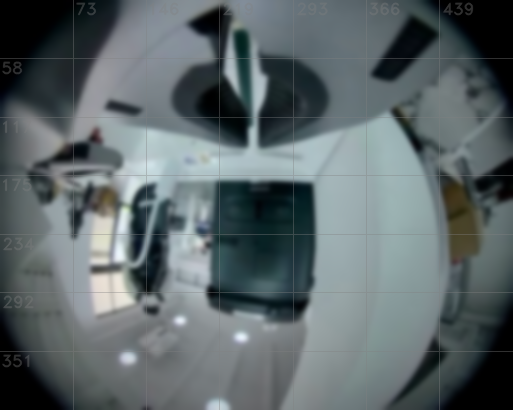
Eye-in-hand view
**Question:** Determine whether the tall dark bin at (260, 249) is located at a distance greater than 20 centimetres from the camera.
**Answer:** yes

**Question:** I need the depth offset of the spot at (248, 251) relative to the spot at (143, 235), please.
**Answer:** -25.5 centimetres

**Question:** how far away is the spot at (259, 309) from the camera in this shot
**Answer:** 40.8 centimetres

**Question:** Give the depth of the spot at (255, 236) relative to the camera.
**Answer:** 52.5 centimetres

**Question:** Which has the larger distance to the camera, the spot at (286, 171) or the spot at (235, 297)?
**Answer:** the spot at (235, 297)

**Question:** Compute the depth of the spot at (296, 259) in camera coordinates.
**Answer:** 47.8 centimetres

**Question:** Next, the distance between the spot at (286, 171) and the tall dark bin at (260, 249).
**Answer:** 33.9 centimetres

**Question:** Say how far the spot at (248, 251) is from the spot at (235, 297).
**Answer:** 22.5 centimetres

